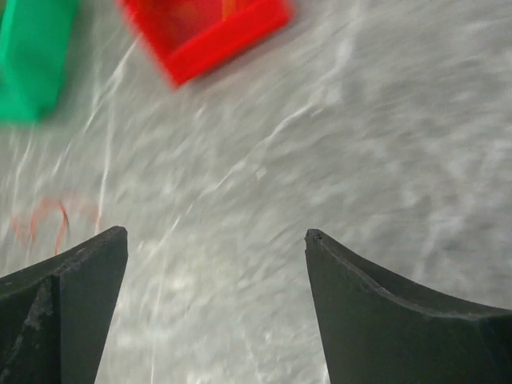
**Question:** Which way must you shift to be aligned with the green bin at (18, 39): left or right?
**Answer:** left

**Question:** How far in the gripper's pointing direction does the green bin at (18, 39) lie beyond the fingertips? A rough figure will do.
**Answer:** 22 cm

